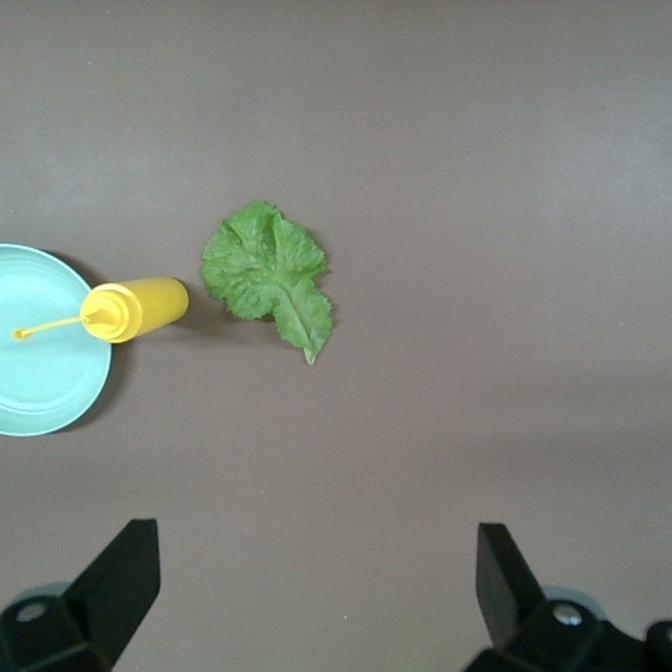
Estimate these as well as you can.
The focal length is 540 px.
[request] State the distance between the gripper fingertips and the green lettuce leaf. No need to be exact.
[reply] Approximately 417 millimetres.
